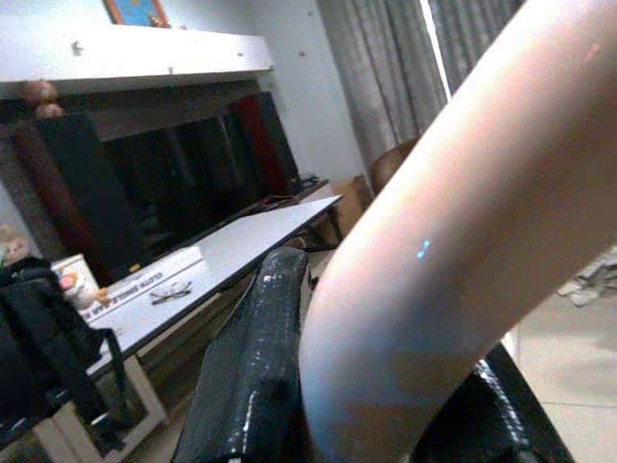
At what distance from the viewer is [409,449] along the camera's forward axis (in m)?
0.061

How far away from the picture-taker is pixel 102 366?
0.832 meters

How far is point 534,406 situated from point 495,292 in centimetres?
2.1

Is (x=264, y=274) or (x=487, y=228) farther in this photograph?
(x=264, y=274)

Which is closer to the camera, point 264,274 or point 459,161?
point 459,161

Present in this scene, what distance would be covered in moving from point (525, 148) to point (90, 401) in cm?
88.6

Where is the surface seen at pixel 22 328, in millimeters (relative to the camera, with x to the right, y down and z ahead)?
(-497, 174, 672)

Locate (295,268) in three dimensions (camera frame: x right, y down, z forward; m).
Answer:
(-0.003, 0.008, 0.081)

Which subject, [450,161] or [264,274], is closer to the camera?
[450,161]

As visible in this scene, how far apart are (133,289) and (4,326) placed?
0.573m

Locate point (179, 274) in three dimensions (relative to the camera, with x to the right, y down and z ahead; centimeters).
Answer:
(-43.5, 15.7, 131.0)

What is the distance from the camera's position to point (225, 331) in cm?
7.3

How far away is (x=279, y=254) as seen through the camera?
0.090m

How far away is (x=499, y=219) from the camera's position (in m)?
0.049

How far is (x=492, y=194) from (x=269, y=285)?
42 millimetres

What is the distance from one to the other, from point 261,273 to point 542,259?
0.051 metres

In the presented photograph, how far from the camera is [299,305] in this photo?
0.070 m

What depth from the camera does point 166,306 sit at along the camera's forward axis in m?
1.062

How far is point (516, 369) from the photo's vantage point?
65 mm

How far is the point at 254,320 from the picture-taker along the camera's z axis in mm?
65
